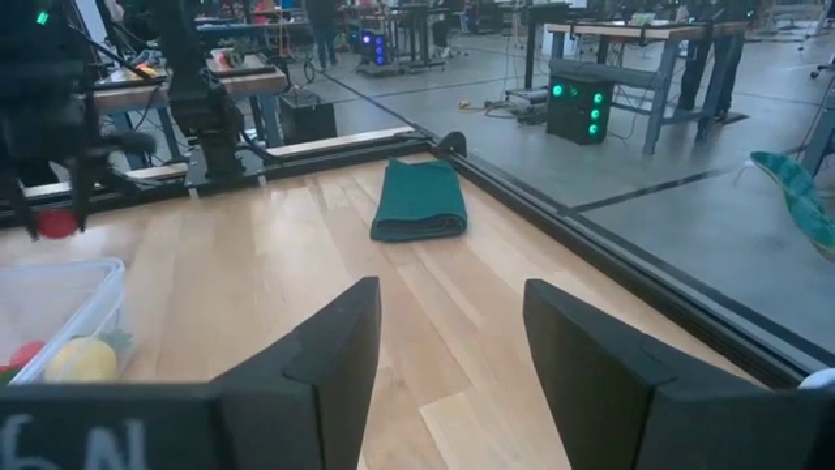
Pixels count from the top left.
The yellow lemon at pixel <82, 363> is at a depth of 11.6 inches.
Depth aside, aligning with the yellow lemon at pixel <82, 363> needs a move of 9.6 inches left and 5.3 inches down.
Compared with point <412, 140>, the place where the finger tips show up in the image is lower.
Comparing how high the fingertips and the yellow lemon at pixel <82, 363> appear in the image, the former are higher.
